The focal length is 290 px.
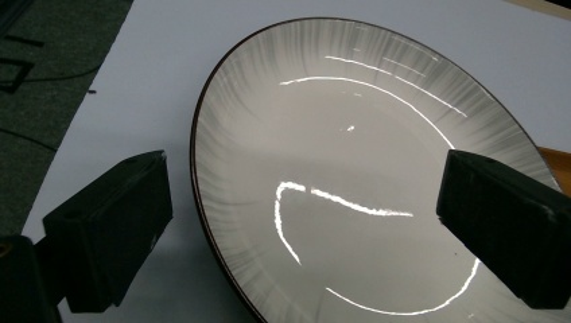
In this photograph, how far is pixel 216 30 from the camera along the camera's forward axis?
7.16 inches

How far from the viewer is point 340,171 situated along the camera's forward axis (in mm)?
147

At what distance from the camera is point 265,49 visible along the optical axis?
148 mm

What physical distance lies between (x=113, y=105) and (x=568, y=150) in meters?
0.313

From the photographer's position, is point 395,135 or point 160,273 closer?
point 160,273

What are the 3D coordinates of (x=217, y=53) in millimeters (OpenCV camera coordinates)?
(-40, -64, 173)

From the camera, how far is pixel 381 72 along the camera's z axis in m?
0.182

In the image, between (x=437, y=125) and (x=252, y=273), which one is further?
(x=437, y=125)

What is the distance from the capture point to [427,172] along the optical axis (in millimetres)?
163

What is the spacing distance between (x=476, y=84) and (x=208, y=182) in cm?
16.6

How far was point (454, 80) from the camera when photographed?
177mm

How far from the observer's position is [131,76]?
14.7cm

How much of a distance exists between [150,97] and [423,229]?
0.150 metres

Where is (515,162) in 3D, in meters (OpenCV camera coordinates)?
(0.127, 0.000, 0.160)

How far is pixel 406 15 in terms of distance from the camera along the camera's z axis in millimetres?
260

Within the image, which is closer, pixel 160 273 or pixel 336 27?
pixel 160 273

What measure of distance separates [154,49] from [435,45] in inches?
8.78
